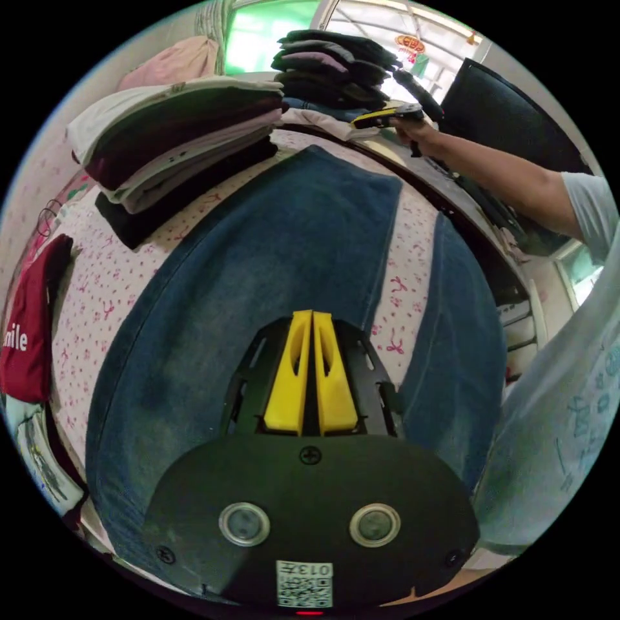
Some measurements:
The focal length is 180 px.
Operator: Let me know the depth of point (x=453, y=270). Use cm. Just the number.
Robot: 25.9
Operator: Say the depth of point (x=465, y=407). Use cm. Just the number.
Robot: 17.2
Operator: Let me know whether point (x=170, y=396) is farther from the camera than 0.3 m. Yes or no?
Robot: No.
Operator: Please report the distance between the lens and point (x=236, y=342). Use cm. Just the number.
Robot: 15.4
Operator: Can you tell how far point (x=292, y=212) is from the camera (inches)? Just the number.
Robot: 8.9
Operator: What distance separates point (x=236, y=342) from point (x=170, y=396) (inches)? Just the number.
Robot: 3.3
